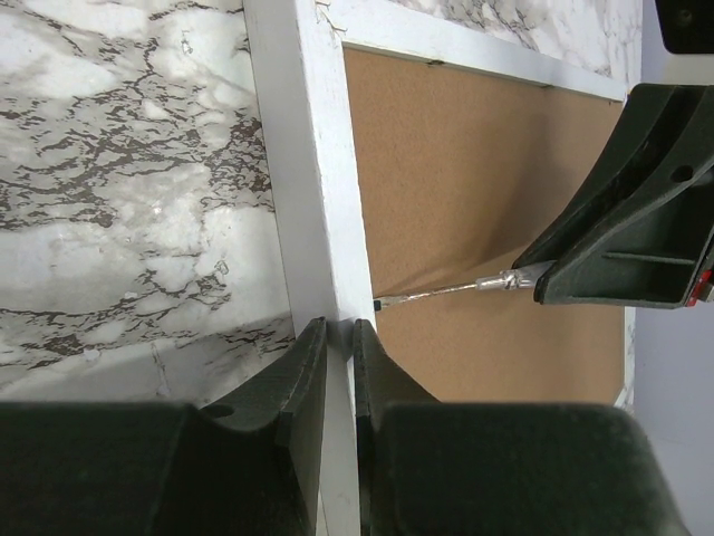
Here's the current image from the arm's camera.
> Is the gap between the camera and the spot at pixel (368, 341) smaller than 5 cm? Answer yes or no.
no
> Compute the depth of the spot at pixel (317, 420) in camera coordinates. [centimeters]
11.5 cm
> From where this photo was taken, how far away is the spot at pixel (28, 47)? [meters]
0.100 m
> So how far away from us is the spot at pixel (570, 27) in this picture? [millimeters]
381 mm
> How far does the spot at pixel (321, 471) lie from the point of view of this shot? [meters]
0.168 m
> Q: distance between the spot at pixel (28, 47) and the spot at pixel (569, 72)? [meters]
0.321 m
